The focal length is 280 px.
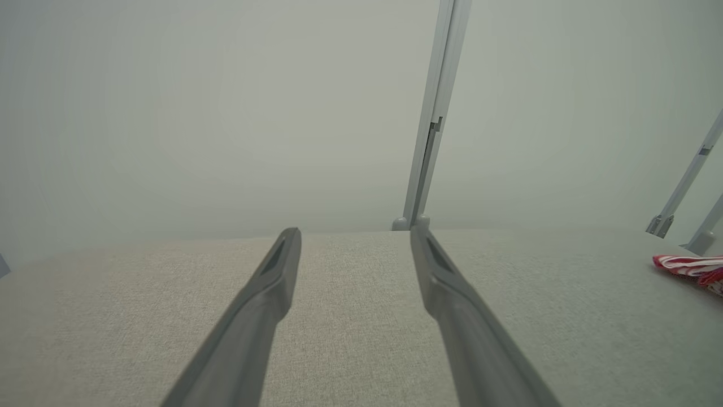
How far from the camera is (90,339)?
0.221m

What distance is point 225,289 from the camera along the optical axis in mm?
285

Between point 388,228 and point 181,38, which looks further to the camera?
point 388,228

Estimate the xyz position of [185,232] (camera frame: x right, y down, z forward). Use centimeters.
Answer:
(-41.2, 3.8, 62.9)

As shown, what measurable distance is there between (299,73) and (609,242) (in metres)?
0.659

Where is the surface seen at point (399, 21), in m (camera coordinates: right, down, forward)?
(0.074, -0.393, 0.543)

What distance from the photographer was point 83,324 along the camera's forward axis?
23.4 centimetres

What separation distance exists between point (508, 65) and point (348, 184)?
0.469 m

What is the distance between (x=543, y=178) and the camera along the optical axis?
0.795 metres

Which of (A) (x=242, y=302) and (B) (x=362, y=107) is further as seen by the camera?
(B) (x=362, y=107)

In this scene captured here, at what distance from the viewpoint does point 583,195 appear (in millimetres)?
855

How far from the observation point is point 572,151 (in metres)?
0.771

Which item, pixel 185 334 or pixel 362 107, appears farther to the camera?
pixel 362 107

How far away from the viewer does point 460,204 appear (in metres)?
0.783

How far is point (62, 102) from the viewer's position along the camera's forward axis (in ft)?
1.527

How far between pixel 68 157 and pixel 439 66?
787 mm

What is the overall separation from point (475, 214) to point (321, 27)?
621 mm

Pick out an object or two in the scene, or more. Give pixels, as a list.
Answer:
- garment (692,266)
